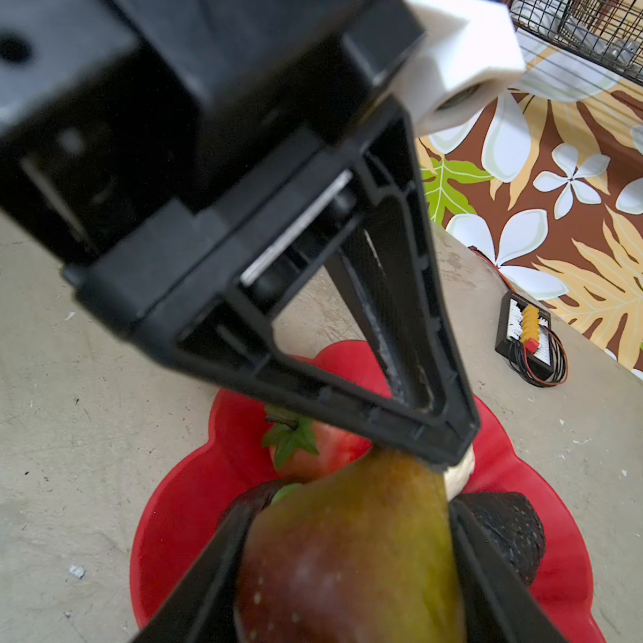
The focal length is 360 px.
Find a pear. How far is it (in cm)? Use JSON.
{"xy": [347, 570], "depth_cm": 6.5}
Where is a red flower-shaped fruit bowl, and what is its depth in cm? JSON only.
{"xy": [222, 470], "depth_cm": 19.7}
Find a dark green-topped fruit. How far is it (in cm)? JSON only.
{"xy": [504, 512], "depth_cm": 21.8}
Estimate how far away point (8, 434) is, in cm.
20.5
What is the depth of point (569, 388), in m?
0.447
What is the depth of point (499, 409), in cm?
37.2
